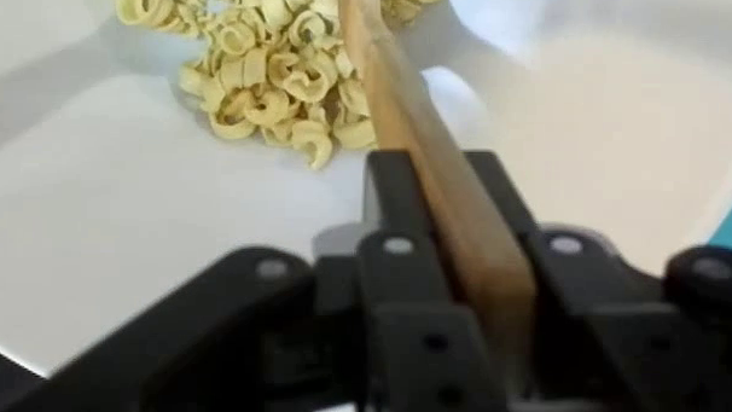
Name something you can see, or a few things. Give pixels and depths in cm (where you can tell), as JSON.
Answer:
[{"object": "curled pale pasta", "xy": [297, 71], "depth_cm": 38.4}, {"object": "handle", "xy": [413, 108]}]

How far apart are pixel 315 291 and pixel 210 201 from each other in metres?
0.26

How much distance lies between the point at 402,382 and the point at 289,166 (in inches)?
12.14

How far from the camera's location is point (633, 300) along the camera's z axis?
0.398 feet

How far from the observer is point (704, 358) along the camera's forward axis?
0.333ft

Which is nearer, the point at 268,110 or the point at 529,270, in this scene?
the point at 529,270

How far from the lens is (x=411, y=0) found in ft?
1.20

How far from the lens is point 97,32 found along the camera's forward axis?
360 millimetres

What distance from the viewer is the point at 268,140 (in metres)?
0.40

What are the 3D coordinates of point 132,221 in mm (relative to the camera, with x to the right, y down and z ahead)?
(-92, 6, 344)

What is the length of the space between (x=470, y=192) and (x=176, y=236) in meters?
0.23

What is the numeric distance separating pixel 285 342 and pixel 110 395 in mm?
29

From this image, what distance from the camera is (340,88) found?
15.49 inches

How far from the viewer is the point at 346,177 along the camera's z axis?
1.329 feet

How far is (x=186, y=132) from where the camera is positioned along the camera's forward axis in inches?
15.06

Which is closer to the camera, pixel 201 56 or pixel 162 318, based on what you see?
pixel 162 318

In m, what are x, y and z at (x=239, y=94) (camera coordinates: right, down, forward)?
(-0.056, -0.049, 0.387)

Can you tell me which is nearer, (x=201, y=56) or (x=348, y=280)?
(x=348, y=280)
